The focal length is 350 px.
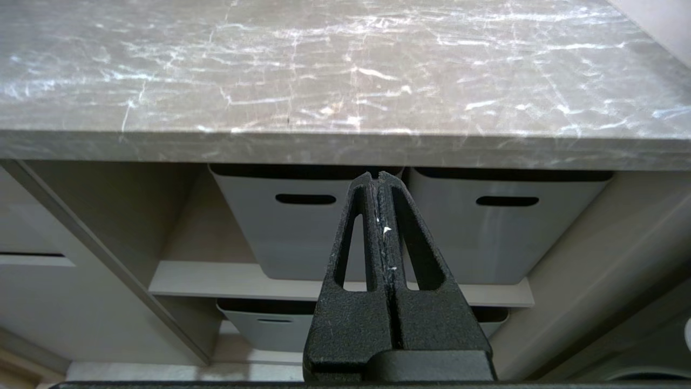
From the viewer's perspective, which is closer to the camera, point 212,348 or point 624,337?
point 624,337

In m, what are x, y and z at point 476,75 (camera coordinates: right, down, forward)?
(0.130, -0.120, 0.344)

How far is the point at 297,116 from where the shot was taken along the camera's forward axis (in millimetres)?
304

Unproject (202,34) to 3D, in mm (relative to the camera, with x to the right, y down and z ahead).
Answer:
(-174, -195, 419)

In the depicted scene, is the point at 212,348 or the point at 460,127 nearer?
the point at 460,127

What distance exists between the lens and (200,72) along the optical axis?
14.08 inches

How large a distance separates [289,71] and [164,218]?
500 mm

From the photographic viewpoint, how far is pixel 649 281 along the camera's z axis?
43.0 centimetres

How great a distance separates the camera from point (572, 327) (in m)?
0.56

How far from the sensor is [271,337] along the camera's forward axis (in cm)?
86.4

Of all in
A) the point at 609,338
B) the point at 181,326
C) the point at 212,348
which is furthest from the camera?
the point at 212,348

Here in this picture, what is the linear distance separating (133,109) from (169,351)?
762mm

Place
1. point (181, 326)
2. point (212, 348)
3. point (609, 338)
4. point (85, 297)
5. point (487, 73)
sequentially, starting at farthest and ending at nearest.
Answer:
point (212, 348), point (181, 326), point (85, 297), point (609, 338), point (487, 73)

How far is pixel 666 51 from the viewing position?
0.37 metres

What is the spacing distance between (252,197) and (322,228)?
0.370 feet

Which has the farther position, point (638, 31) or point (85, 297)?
point (85, 297)

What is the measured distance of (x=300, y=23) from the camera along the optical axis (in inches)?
17.11

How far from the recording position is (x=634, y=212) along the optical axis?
40.3 cm

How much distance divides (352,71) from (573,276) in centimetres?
45.1

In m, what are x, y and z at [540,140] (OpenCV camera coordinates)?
(0.162, -0.046, 0.288)

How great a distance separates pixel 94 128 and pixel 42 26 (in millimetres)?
273

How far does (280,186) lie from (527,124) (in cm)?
28.0

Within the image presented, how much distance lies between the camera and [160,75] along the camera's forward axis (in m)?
0.36
